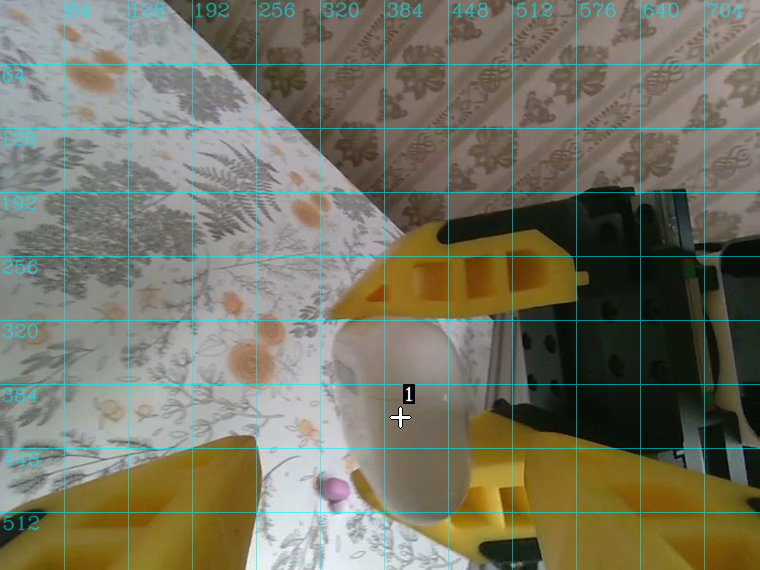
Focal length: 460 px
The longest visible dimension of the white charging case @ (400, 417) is 4 cm.
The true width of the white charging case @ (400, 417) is 3 cm.
